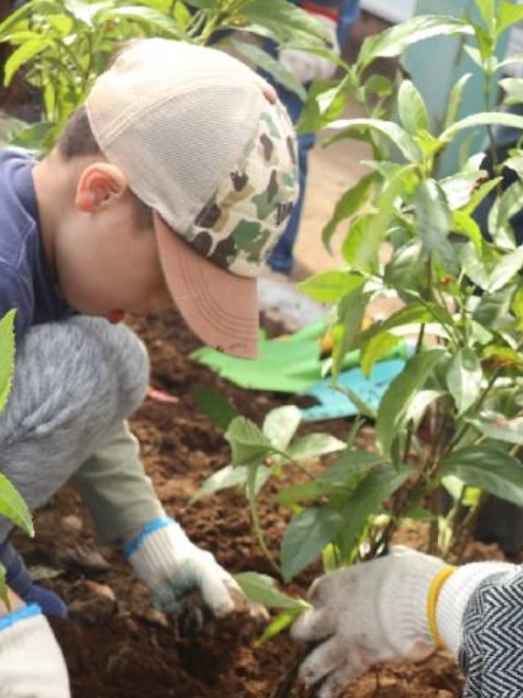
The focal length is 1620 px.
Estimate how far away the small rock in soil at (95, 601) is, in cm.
224.2
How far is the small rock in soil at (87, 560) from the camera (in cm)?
235.7
